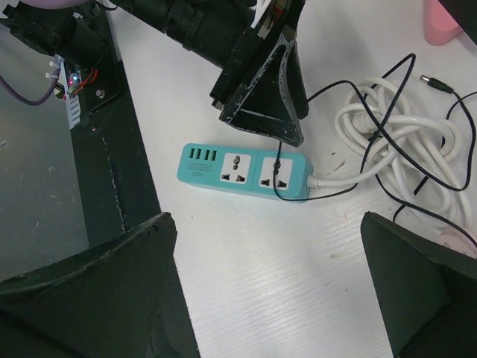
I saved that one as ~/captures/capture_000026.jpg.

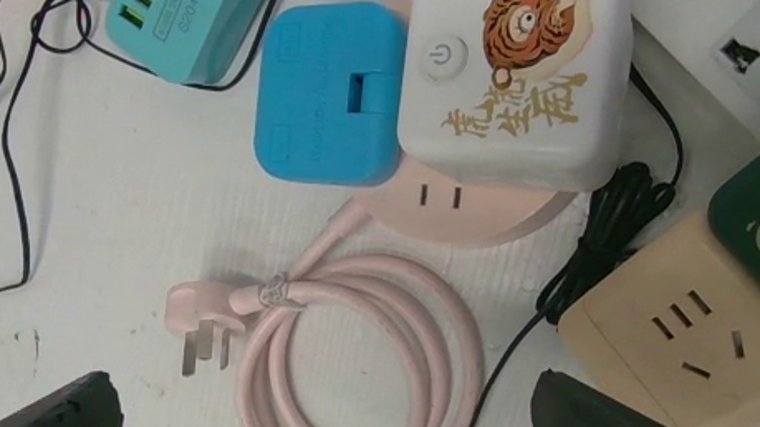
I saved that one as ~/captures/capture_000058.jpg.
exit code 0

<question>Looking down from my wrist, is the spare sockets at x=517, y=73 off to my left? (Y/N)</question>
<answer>N</answer>
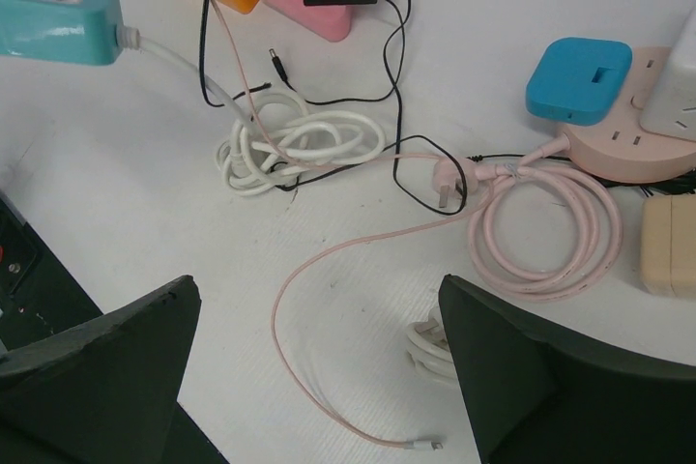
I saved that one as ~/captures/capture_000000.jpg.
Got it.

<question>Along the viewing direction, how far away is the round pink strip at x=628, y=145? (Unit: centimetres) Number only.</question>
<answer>27.6</answer>
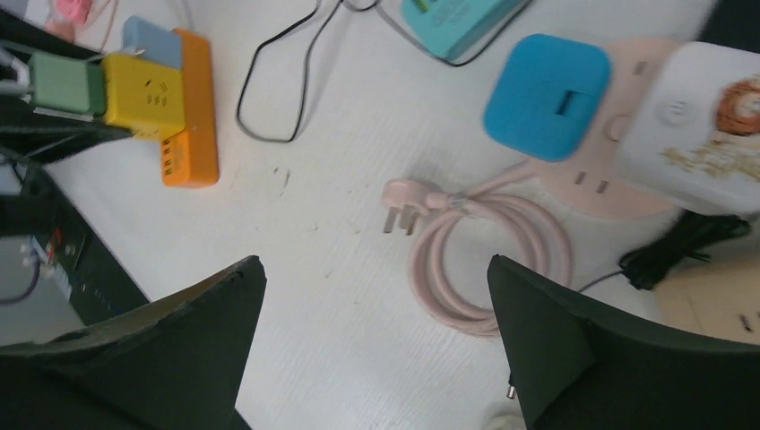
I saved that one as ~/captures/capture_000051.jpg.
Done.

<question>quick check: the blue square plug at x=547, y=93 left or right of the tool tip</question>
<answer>right</answer>
